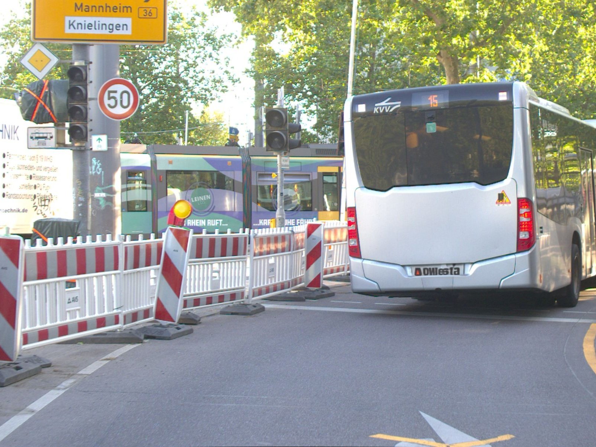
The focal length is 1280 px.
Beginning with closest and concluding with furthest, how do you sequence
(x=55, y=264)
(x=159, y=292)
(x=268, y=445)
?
(x=268, y=445), (x=55, y=264), (x=159, y=292)

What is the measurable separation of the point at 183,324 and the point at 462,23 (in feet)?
59.8

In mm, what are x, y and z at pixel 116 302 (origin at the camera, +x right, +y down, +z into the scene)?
(-1848, 797, 13011)

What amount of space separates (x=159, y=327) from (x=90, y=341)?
0.94 meters

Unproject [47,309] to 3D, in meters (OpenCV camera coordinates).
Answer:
(-2.28, 0.78, 11.60)

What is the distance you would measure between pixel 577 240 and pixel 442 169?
10.5 feet

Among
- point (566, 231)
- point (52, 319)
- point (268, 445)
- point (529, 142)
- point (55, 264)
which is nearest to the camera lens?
point (268, 445)

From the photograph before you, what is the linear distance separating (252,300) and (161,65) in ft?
180

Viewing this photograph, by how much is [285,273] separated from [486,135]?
4.12 m

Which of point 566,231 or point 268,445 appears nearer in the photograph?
point 268,445

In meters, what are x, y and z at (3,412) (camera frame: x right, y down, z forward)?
(-2.07, 1.32, 8.98)

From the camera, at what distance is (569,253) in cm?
1761

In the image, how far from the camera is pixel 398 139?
53.8 feet

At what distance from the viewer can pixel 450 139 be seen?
52.9ft

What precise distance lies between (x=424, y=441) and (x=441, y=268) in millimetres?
7784

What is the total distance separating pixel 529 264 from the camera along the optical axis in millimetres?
15777

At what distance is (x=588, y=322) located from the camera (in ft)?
55.9

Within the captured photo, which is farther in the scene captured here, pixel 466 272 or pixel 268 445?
pixel 466 272

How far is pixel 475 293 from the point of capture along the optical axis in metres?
16.6

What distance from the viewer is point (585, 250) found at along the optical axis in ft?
63.2

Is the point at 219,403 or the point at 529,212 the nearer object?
the point at 219,403

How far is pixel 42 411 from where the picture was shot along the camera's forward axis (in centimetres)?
905

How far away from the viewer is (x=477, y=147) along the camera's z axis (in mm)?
15947
